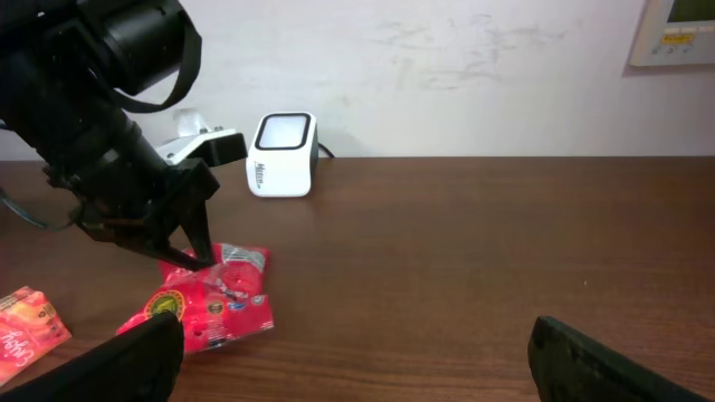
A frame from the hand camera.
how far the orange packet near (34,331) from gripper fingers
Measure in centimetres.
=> My estimate: 32.3 cm.
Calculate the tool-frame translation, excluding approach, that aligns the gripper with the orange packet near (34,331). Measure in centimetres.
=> The gripper should go 25.4 cm left and 14.1 cm down.
